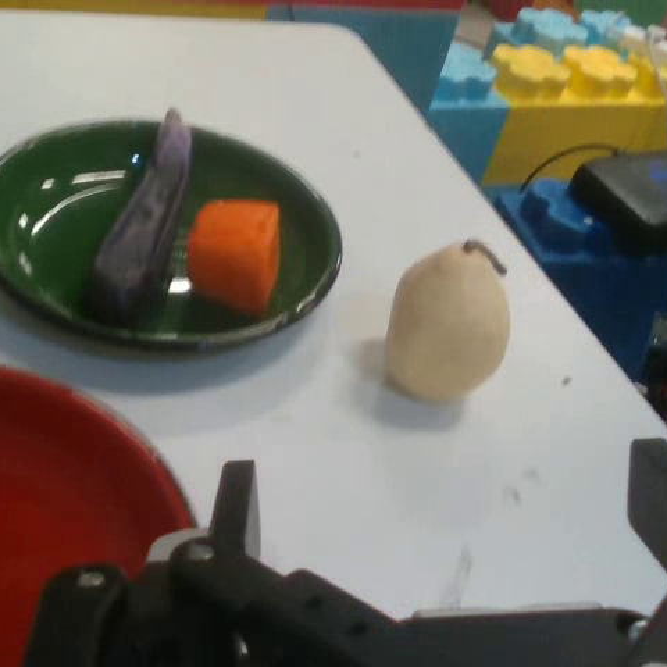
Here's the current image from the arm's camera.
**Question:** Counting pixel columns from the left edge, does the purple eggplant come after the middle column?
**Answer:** no

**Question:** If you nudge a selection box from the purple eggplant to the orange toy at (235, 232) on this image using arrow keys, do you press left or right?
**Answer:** right

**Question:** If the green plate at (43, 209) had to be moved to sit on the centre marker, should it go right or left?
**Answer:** right

